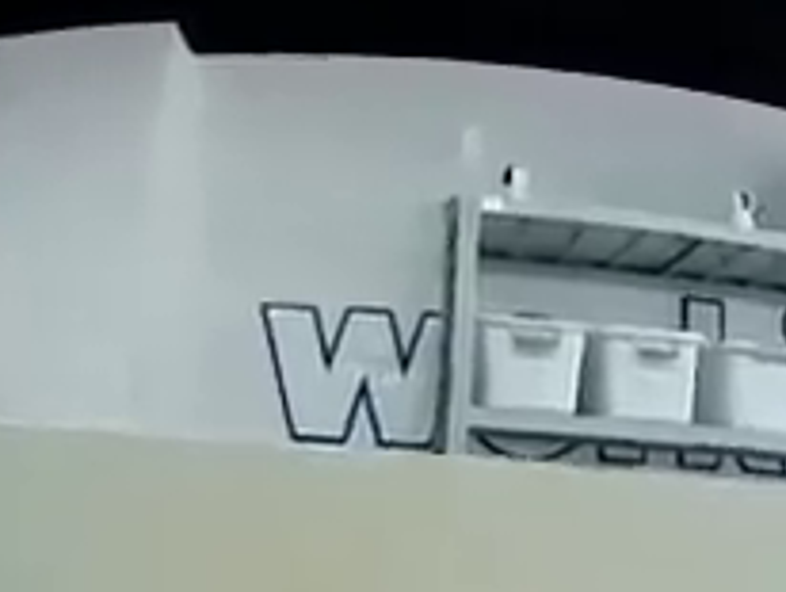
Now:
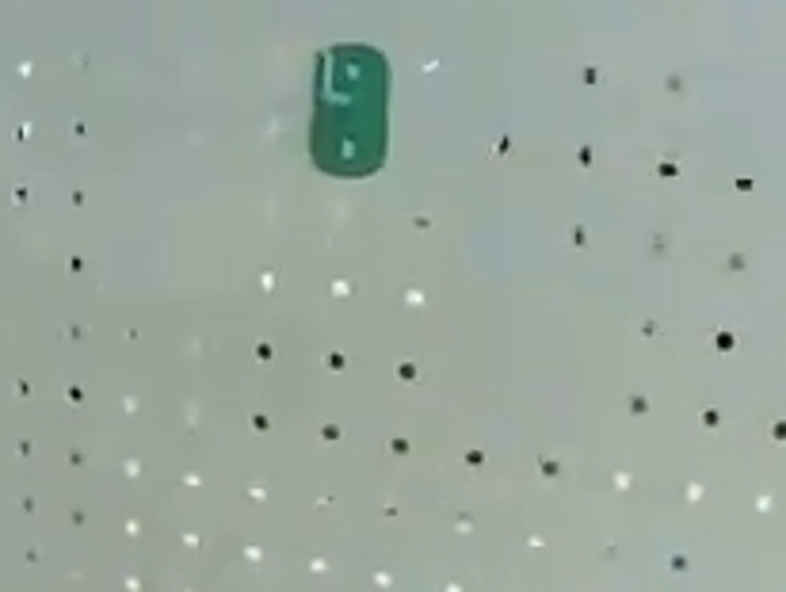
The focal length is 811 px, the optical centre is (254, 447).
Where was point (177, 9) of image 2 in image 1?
out of view
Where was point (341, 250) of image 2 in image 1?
out of view
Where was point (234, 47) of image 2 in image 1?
out of view
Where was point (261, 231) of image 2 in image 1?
out of view
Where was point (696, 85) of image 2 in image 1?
out of view
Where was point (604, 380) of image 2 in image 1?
out of view
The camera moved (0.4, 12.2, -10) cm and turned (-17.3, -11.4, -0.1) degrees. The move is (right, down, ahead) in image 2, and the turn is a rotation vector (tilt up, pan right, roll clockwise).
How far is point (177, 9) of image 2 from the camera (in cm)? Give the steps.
Same point in image 1: out of view, so can't triangulate
Depth ~ 25.2 cm
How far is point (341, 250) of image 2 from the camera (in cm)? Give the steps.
Same point in image 1: out of view, so can't triangulate
Depth ~ 25.8 cm
